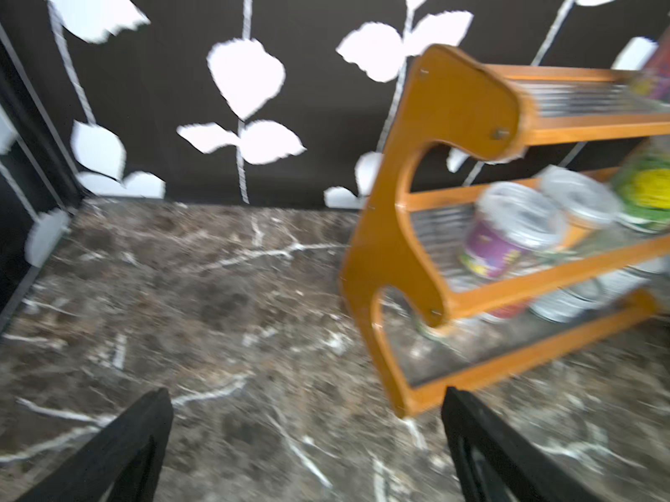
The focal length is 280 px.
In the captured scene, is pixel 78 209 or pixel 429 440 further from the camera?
pixel 78 209

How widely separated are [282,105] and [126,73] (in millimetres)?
217

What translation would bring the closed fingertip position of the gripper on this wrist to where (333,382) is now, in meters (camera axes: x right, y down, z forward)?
(0.005, 0.103, 0.254)

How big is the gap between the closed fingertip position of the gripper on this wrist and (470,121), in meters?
0.195

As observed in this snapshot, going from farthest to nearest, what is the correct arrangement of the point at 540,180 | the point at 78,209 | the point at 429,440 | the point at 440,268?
the point at 78,209, the point at 429,440, the point at 540,180, the point at 440,268

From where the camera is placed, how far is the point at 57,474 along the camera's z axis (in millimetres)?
56

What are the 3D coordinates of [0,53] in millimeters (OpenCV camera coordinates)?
(-429, -237, 312)

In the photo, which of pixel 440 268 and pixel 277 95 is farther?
pixel 277 95

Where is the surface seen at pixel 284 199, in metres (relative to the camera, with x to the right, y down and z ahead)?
(-0.101, -0.096, 0.545)

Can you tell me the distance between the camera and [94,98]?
37.1cm

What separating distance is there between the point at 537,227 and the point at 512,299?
2.59 inches

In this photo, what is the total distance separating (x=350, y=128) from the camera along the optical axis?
0.469m

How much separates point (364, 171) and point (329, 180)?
68 millimetres

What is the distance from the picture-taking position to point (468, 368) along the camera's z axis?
397mm

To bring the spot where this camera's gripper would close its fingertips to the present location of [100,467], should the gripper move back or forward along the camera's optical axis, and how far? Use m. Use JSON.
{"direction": "back", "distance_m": 0.036}

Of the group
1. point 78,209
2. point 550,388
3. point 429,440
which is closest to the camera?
point 429,440

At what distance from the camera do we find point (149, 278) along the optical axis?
14.90 inches

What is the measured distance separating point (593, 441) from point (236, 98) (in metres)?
0.631

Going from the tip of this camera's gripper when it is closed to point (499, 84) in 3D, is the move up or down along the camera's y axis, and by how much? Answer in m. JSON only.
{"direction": "up", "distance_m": 0.143}

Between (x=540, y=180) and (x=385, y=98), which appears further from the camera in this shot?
(x=385, y=98)

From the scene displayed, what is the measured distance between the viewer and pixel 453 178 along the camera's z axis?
0.576 m

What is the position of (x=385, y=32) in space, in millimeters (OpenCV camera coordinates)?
(67, -277, 381)

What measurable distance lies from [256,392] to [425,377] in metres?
0.215

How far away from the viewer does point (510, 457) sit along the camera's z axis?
0.246 feet

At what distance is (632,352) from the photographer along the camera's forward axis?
483mm

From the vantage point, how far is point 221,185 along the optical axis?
50.4 cm

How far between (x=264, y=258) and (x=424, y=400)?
0.928ft
